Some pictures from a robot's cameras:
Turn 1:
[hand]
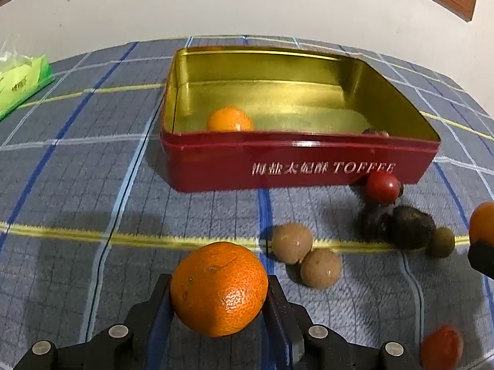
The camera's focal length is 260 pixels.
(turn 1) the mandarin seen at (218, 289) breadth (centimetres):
4.0
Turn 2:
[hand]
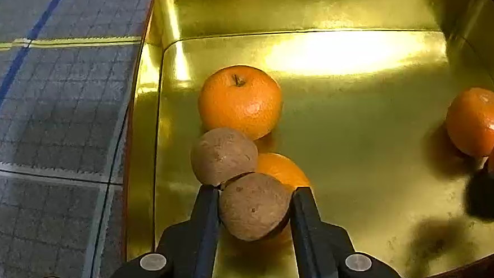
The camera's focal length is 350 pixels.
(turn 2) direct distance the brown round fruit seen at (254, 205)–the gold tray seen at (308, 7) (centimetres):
15.4
